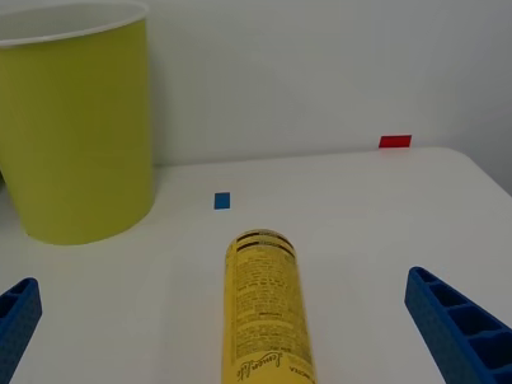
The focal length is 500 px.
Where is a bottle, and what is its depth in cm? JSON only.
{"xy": [268, 333], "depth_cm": 32.8}
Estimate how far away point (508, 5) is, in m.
0.614
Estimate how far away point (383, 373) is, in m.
0.365
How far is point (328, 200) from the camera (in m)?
0.588
